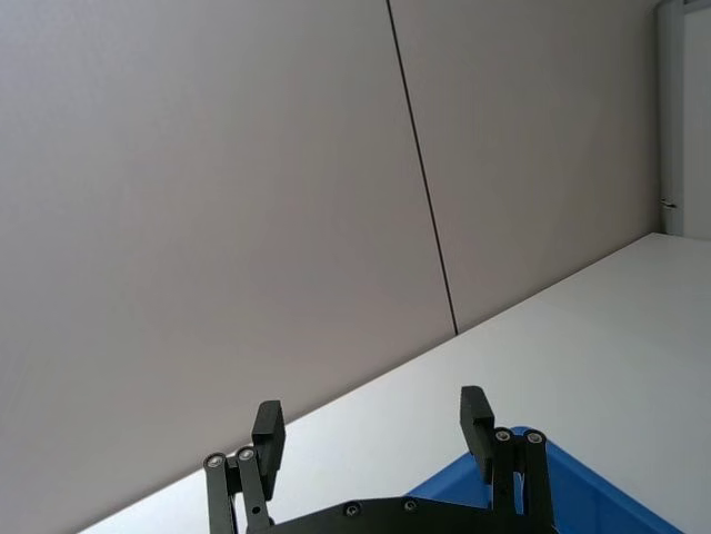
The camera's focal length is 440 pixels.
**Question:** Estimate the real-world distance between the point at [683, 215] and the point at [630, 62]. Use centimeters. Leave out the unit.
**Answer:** 25.8

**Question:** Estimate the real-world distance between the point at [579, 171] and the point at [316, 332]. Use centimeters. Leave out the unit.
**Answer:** 45.7

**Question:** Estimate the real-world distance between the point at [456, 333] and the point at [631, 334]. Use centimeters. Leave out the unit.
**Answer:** 21.3

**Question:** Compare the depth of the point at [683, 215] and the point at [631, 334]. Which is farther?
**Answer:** point at [683, 215]

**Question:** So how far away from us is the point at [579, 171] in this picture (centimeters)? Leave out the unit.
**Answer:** 65.0

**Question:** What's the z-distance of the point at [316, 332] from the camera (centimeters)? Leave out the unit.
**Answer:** 51.9

